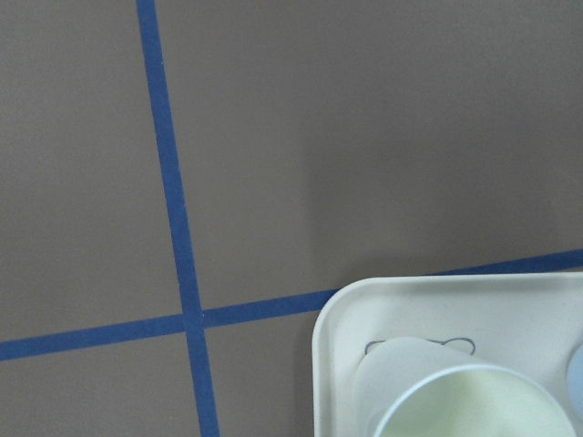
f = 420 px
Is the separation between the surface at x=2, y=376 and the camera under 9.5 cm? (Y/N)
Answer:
N
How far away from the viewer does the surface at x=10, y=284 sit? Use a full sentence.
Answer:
The surface at x=10, y=284 appears at a camera distance of 22.3 cm.
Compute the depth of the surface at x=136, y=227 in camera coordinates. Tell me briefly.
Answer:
The depth at the surface at x=136, y=227 is 22.6 cm.
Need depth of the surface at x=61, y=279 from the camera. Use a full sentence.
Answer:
Measured from the camera, the surface at x=61, y=279 is 22.4 cm away.
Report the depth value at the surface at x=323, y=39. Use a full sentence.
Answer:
By my estimate, the surface at x=323, y=39 is 23.2 cm from the camera.
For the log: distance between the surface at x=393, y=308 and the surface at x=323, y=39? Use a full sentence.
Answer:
Between the surface at x=393, y=308 and the surface at x=323, y=39, the distance is 15.1 cm.
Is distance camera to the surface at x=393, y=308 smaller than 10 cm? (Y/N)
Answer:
N
